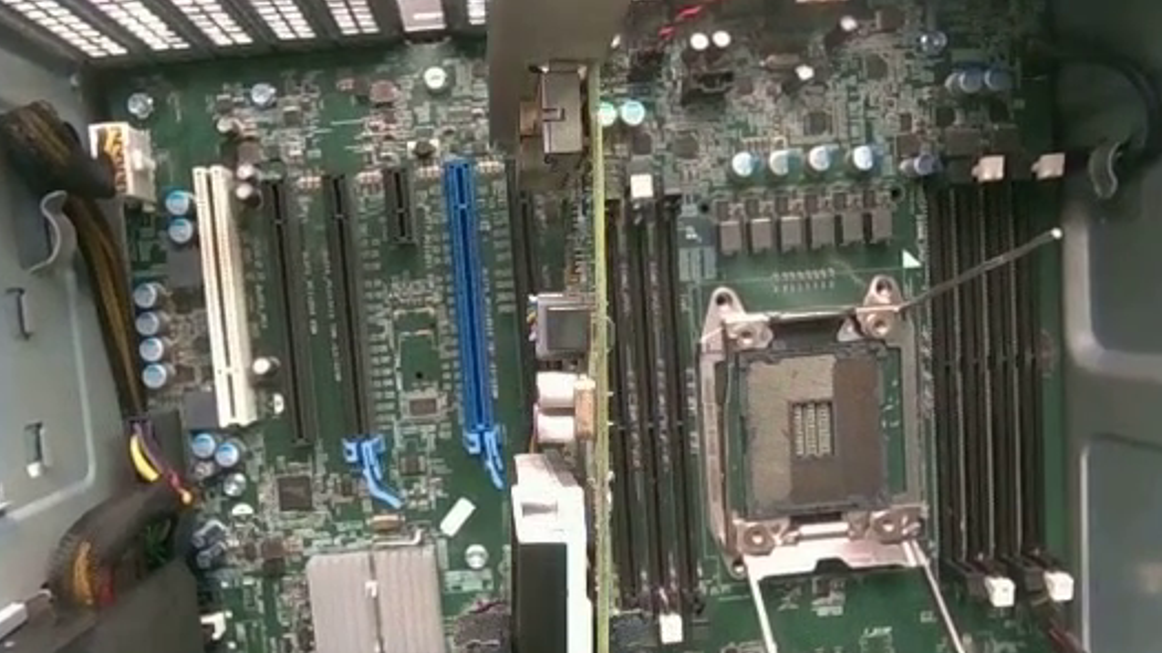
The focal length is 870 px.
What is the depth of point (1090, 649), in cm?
30.8
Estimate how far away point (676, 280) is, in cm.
29.7
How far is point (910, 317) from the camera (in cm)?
30.4
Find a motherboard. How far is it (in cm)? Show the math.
Location: (361, 277)
Opposite edges: (151, 402), (1055, 349)
Apparent span = sqrt((1055 - 151)^2 + (402 - 349)^2) = 906 px
True span ≈ 31.9 cm
Depth = focal length * true span / apparent span = 870 * 31.9 / 906 = 30.6 cm
